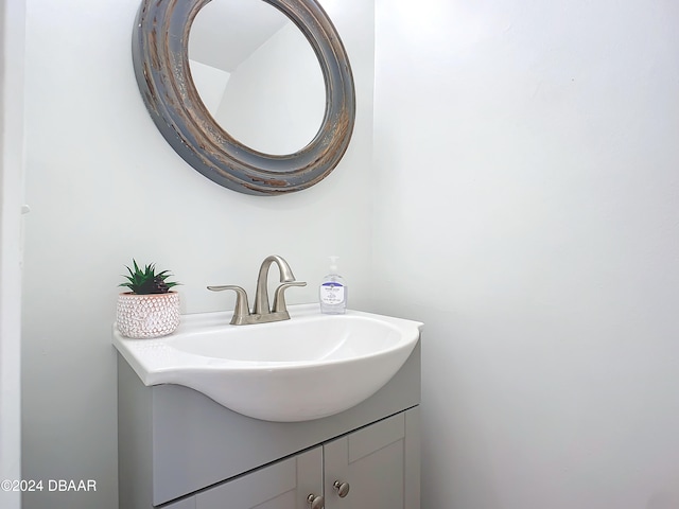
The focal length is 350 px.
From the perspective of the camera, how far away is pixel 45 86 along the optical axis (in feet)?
2.46

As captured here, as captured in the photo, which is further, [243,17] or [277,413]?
[243,17]

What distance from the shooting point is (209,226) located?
0.96 metres

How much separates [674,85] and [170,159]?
1.12 metres

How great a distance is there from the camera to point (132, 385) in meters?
0.68

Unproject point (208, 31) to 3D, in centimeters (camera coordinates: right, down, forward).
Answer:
(-35, -59, 94)

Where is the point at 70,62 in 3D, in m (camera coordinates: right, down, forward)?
(-0.59, -0.42, 0.78)

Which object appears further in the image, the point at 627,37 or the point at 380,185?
the point at 380,185

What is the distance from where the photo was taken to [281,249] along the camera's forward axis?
1.10m

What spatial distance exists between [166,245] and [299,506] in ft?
2.15

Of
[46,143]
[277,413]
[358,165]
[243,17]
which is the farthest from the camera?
[358,165]

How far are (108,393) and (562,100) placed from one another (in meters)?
1.28

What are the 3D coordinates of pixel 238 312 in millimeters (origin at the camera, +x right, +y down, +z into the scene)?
(-261, 149, 913)

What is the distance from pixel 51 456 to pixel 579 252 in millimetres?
1259

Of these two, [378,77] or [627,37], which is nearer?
[627,37]

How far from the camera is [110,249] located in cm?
82

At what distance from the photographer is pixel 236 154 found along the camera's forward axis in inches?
37.8

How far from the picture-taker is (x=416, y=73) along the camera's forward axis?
1.20 meters

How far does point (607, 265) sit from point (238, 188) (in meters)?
0.93

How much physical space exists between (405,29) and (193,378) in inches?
50.7

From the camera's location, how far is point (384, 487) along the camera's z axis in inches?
32.7

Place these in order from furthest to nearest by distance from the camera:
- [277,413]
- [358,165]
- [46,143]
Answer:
[358,165] > [46,143] > [277,413]

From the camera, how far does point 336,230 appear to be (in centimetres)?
124
